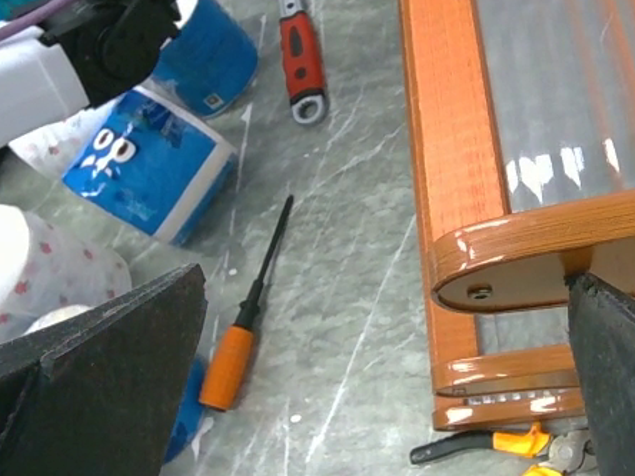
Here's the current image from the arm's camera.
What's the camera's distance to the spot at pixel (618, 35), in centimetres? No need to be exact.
16 centimetres.
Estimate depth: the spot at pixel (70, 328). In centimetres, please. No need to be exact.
11 centimetres.
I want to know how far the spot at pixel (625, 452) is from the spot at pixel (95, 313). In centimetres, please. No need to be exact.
10 centimetres.
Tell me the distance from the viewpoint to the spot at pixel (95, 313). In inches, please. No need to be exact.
5 inches.
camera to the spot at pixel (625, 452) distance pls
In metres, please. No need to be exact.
0.10 metres.
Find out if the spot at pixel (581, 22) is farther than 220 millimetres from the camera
No.
